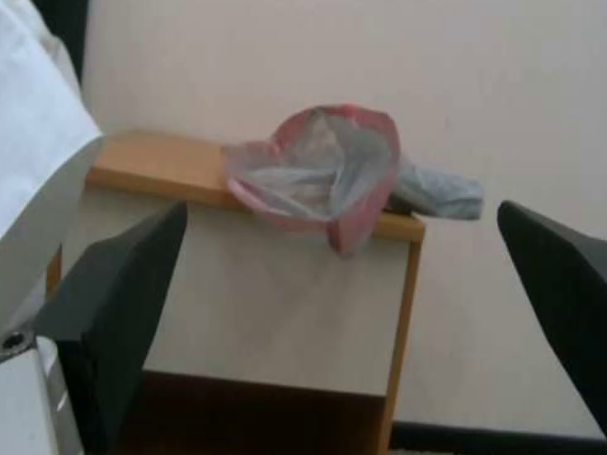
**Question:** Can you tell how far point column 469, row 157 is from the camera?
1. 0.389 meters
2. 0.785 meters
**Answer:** 2

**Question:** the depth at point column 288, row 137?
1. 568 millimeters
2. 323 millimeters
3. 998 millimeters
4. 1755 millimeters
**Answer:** 1

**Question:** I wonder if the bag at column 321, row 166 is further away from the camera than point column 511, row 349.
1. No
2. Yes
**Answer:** 1

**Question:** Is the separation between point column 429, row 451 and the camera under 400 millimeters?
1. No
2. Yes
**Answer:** 1

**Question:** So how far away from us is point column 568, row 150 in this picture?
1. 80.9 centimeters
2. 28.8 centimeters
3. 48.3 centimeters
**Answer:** 1

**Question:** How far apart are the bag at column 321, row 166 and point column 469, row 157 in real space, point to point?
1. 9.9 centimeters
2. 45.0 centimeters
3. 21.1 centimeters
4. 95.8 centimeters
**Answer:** 2

